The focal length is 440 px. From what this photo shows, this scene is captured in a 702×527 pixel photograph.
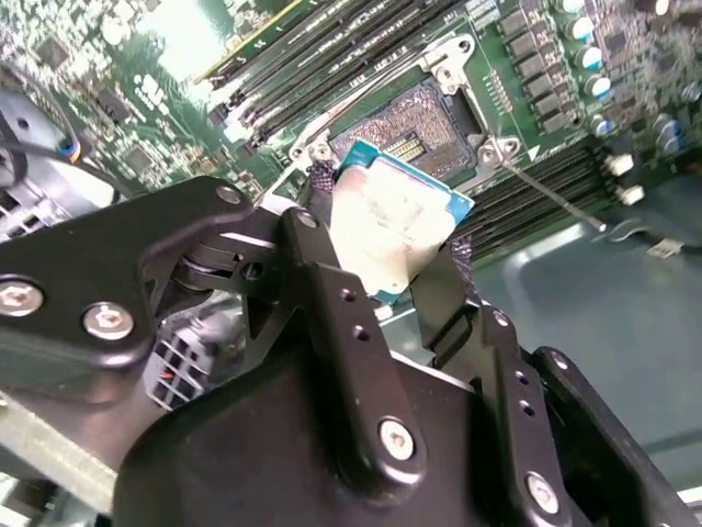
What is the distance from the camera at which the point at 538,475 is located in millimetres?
69

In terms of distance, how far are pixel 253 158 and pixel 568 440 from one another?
0.625 ft

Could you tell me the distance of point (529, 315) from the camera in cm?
22.4

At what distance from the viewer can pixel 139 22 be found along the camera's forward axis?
193 mm

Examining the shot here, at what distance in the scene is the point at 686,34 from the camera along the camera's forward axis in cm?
19.1

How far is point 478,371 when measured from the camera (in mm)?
100

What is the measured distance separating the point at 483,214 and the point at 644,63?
0.100 meters

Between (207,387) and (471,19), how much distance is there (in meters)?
0.280

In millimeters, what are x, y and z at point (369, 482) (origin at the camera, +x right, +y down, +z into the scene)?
(3, 29, 57)

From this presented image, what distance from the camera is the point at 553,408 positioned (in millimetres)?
103

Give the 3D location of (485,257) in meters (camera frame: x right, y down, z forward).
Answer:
(0.081, -0.002, 0.259)

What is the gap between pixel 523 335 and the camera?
216 mm

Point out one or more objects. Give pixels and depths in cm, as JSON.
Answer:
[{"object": "thin locking lever", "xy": [556, 198], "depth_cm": 23.5}, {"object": "cpu", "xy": [397, 220], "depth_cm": 14.3}]

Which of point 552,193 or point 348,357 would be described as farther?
point 552,193

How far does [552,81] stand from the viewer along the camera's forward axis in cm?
20.1

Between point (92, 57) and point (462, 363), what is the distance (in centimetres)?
21.3

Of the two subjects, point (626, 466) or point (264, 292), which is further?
point (264, 292)

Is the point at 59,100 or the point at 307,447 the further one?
the point at 59,100
